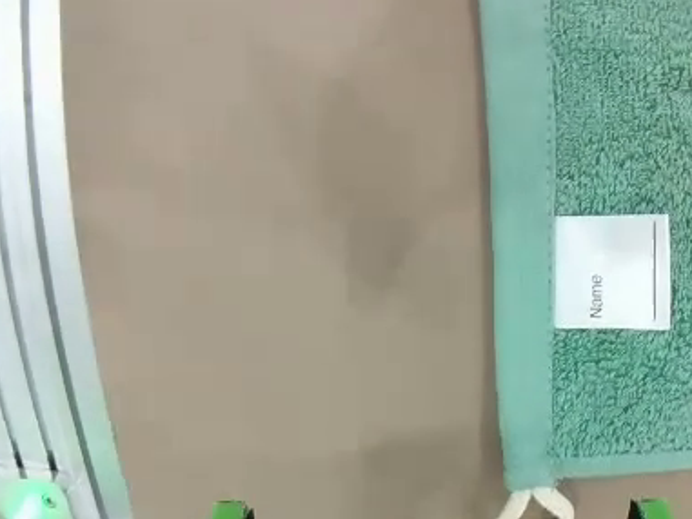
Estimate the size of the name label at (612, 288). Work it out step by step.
True span ≈ 3.2 cm
Edges: (612, 216), (612, 329)
Span in pixels = 329 − 216 = 113 px
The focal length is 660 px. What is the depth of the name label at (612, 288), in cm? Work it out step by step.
Depth = focal length × true span / span in pixels = 660 × 3.2 / 113 = 18.7 cm
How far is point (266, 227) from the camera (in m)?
0.181
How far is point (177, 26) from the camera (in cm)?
16.2
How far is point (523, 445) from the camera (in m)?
0.197
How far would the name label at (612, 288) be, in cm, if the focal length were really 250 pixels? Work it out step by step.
Depth = focal length × true span / span in pixels = 250 × 3.2 / 113 = 7.1 cm
